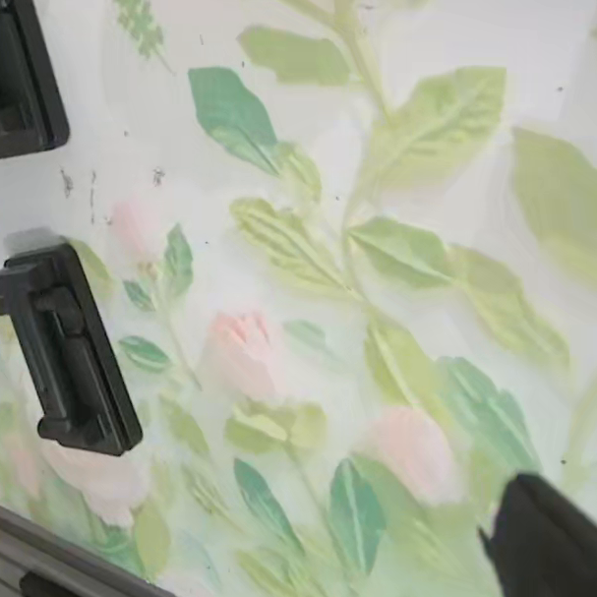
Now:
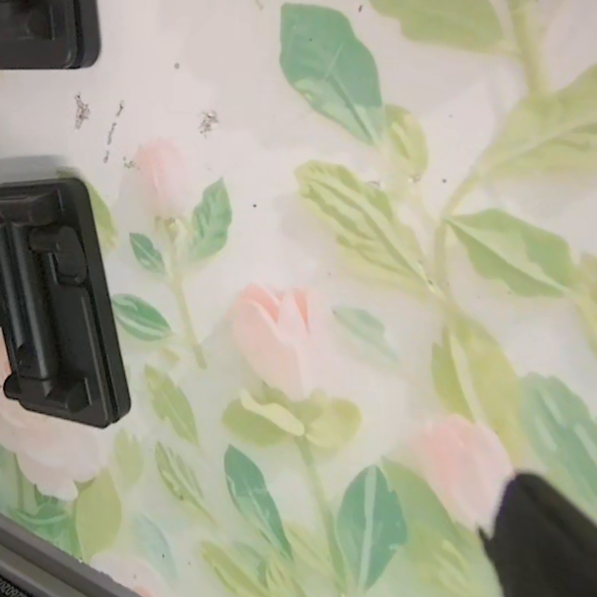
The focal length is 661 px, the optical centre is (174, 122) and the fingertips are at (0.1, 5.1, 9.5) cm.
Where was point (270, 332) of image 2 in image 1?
[242, 351]
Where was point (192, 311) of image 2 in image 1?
[182, 341]
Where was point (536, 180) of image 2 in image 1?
[403, 187]
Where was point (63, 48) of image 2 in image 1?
[36, 135]
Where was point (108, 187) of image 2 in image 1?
[98, 244]
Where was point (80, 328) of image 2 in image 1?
[85, 372]
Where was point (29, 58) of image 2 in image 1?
[13, 148]
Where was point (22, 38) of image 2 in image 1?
[0, 134]
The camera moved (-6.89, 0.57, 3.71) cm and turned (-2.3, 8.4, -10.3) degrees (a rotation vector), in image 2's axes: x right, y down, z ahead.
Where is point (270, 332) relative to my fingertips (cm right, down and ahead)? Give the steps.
In image 1: (242, 351)
Lens distortion: small
Corrected for the turn = (242, 351) rotated by (2.3, -8.4, 10.3) degrees = (106, 321)
Shift in x = 106 - 270 = -164 px
Pixels from centre = 106 - 174 = -68 px
Depth = (focal length * move right - pixels from centre * move ahead) / shift = (661 * (-6.89) - (-68) * 3.71) / (-164) = (-4554.29 - (-252.28)) / (-164) = -4302.01 / (-164) = 26.2 cm
Right of the camera: about 3.8 cm
Down from the camera: about 7.8 cm
Offset = (right, down, depth) - fingertips = (3.8, 7.8, 26.2) - (0.1, 5.1, 9.5) = (3.7, 2.7, 16.7) cm
If I closed now, would that point be between the fingertips? no
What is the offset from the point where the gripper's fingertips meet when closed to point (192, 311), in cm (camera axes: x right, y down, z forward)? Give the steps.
In image 1: (182, 341)
Lens distortion: small
Corrected for the turn = (182, 341) rotated by (2.3, -8.4, 10.3) degrees = (48, 304)
Shift in x = 48 - 192 = -144 px
Pixels from centre = 48 - 174 = -126 px
Depth = (focal length * move right - pixels from centre * move ahead) / shift = (661 * (-6.89) - (-126) * 3.71) / (-144) = (-4554.29 - (-467.46)) / (-144) = -4086.83 / (-144) = 28.4 cm
Right of the camera: about 0.7 cm
Down from the camera: about 7.5 cm
Offset = (right, down, depth) - fingertips = (0.7, 7.5, 28.4) - (0.1, 5.1, 9.5) = (0.6, 2.4, 18.9) cm
If I closed now, would that point be between the fingertips? no
